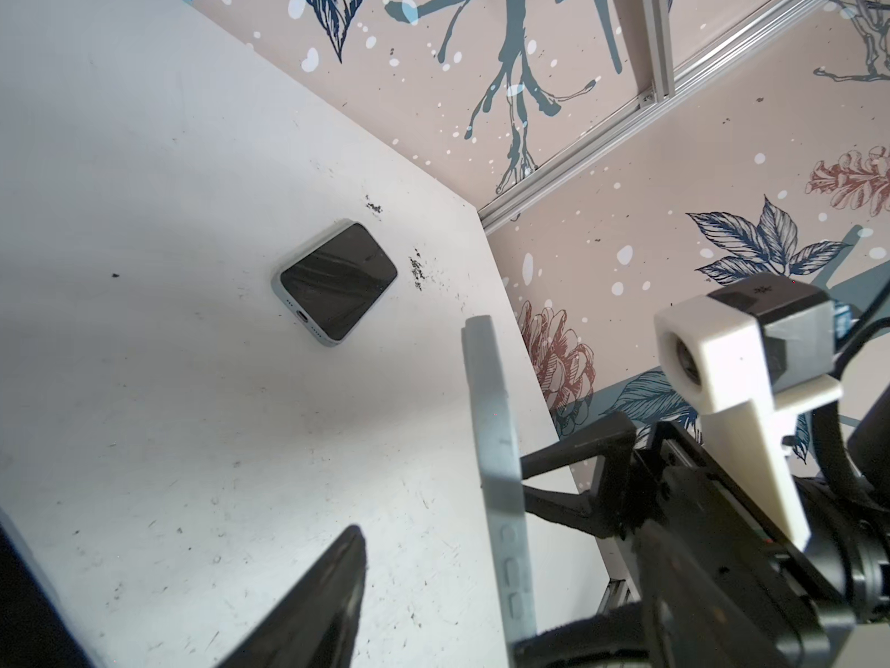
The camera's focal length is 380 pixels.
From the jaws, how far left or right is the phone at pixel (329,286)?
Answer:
Looks like 15.6 cm to the left.
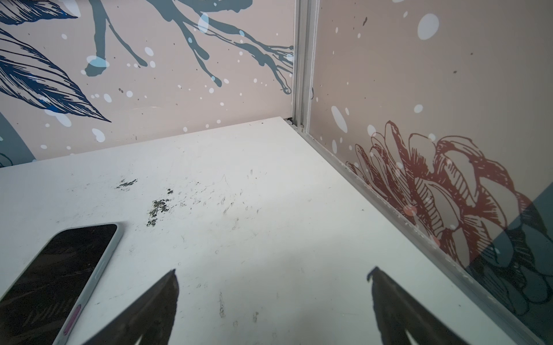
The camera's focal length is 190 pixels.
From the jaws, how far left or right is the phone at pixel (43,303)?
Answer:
Looks like 21.4 cm to the left.
